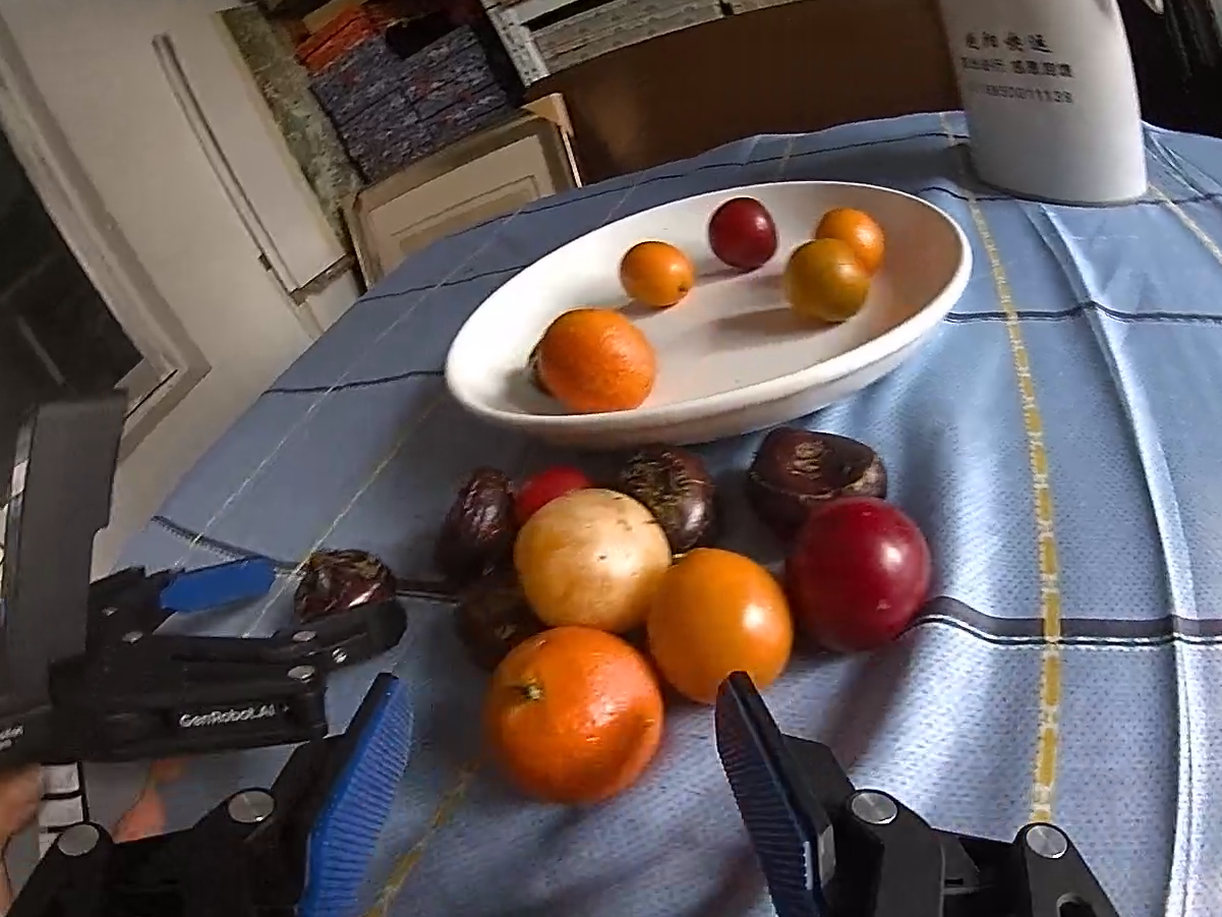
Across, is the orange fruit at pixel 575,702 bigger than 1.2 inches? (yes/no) yes
